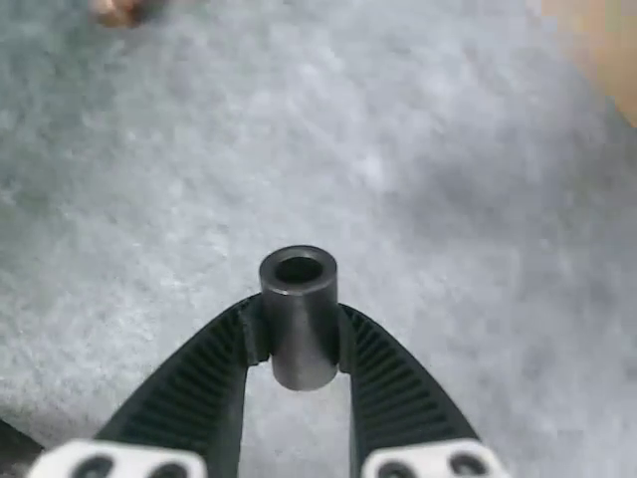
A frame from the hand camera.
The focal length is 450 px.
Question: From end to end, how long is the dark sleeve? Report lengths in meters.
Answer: Around 0.041 m.

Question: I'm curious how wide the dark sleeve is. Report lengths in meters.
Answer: Around 0.019 m.

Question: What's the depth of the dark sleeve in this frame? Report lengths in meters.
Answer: Around 0.113 m.

